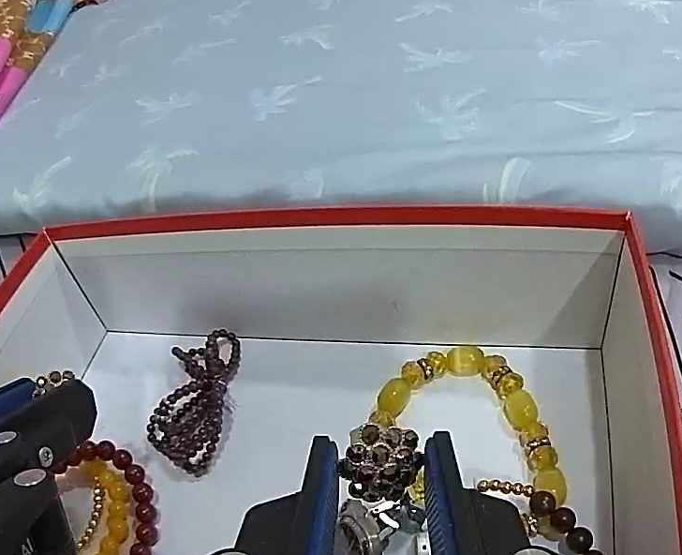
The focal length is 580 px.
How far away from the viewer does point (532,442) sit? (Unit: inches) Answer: 6.9 in
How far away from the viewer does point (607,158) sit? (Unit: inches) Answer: 9.1 in
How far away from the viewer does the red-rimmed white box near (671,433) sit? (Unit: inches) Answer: 4.4 in
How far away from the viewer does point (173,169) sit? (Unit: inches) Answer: 11.4 in
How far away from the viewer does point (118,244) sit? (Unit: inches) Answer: 8.6 in
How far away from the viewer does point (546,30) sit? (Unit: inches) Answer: 13.7 in
